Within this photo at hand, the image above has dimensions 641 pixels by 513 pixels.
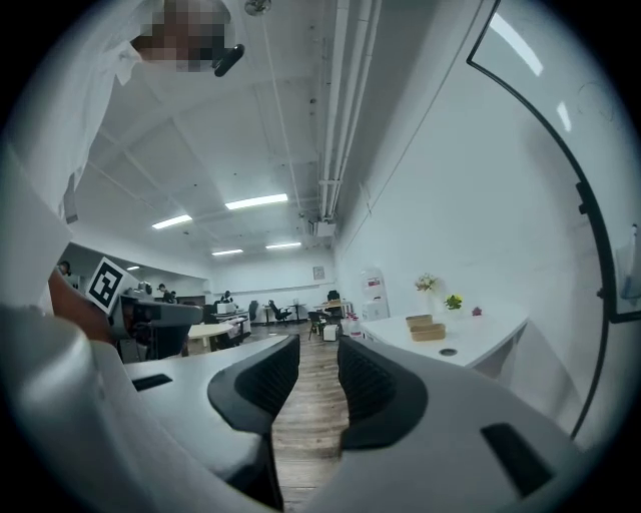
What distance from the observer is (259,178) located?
9.908 ft

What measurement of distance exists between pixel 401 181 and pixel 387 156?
440 millimetres

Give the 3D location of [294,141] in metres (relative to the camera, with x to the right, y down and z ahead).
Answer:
(-0.453, -2.182, 2.353)

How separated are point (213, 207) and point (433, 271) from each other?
4851mm

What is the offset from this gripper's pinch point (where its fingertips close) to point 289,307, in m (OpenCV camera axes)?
(-1.178, 1.922, 5.718)

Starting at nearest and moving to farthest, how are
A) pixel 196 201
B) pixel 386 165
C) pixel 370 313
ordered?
pixel 386 165, pixel 370 313, pixel 196 201

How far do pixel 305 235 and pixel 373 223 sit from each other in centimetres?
357.0

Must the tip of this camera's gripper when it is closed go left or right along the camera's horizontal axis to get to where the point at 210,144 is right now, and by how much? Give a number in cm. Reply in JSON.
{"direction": "left", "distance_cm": 196.0}

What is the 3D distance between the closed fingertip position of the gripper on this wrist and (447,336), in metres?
0.79

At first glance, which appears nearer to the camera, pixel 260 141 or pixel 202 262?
pixel 260 141

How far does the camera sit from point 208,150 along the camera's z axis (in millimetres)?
2048

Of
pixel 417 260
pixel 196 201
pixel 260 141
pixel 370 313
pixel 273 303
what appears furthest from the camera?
pixel 273 303

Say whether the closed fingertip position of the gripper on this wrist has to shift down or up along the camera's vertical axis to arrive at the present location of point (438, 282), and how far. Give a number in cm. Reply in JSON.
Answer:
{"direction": "down", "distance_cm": 12.9}

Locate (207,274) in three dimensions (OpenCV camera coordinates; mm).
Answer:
(-4990, 698, 5768)

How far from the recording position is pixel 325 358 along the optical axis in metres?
2.20

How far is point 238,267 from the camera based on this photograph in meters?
6.11

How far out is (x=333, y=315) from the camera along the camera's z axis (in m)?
5.83

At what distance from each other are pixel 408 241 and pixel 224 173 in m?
3.60

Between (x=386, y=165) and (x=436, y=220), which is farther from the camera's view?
(x=386, y=165)

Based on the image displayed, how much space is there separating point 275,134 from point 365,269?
9.024 ft

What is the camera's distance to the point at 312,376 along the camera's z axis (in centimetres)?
165.0

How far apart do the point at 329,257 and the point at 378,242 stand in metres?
4.45

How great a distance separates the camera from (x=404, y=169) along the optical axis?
3.909 feet

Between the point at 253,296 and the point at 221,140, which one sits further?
the point at 253,296

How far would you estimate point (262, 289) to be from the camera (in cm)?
601.1

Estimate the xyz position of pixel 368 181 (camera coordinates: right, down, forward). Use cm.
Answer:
(75.5, -118.5, 209.7)

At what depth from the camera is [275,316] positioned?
540.6cm
